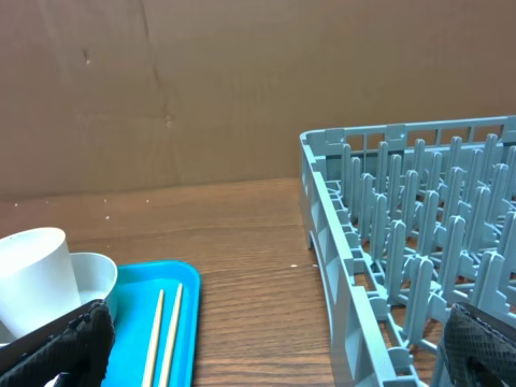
> left or right for the white cup at (18, 273)
Left
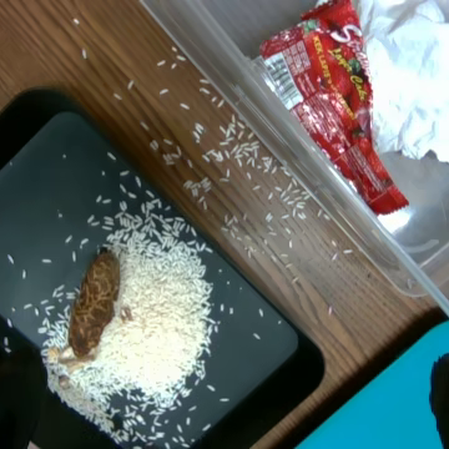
> left or right for the black tray at (8, 201)
Left
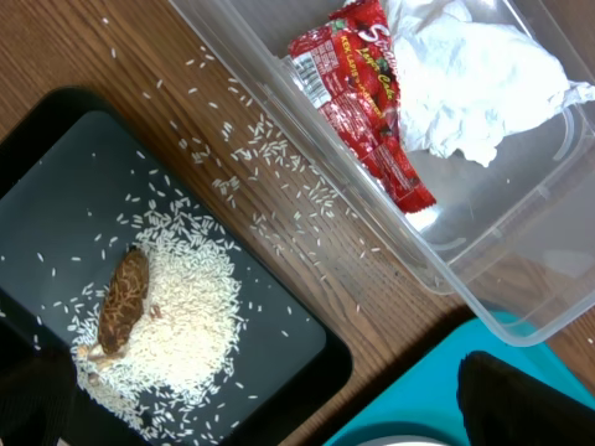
> left or right for the red wrapper at (343, 56)
Right
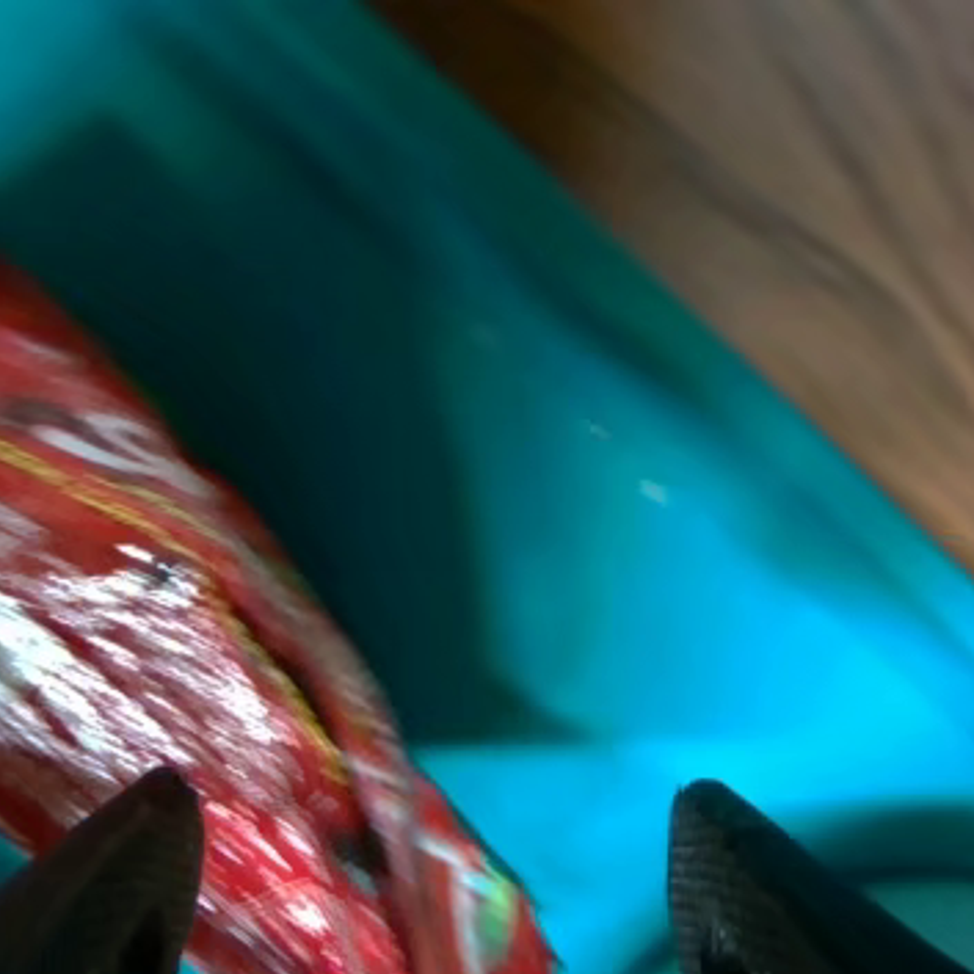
> left or right for the teal tray at (647, 605)
Right
